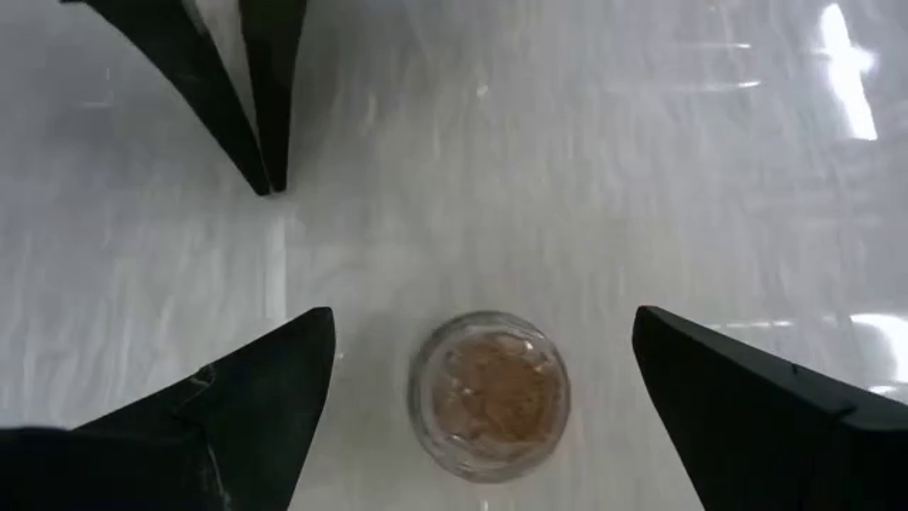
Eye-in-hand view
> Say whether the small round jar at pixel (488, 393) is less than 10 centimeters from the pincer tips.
Yes
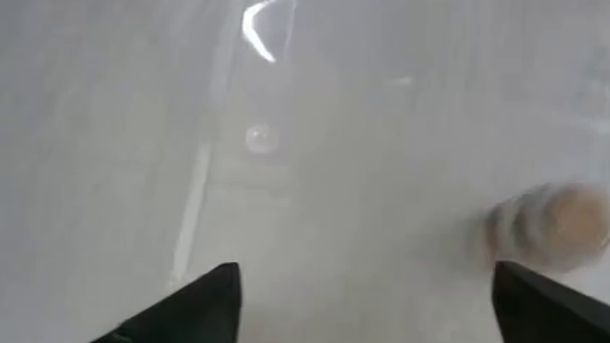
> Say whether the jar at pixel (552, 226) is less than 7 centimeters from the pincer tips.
No
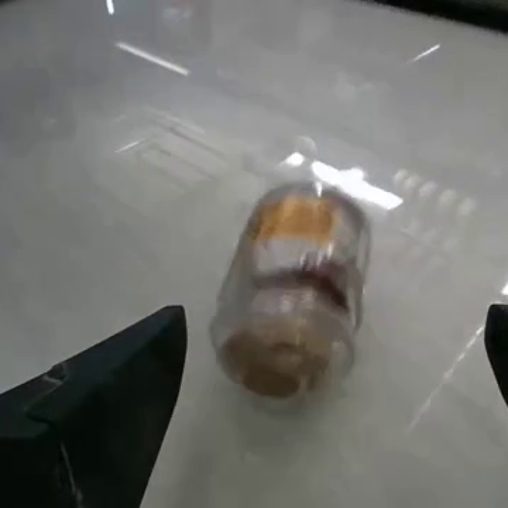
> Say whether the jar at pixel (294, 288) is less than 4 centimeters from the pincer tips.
Yes
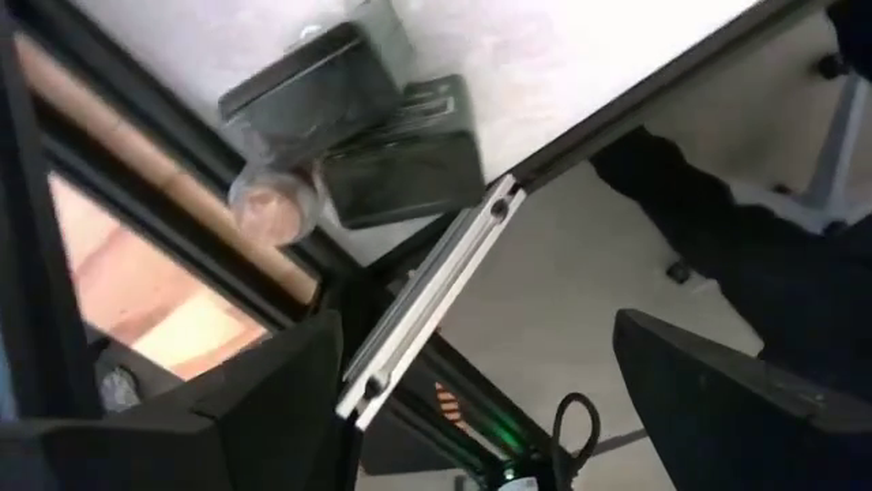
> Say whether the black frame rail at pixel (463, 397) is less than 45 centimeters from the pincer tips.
Yes
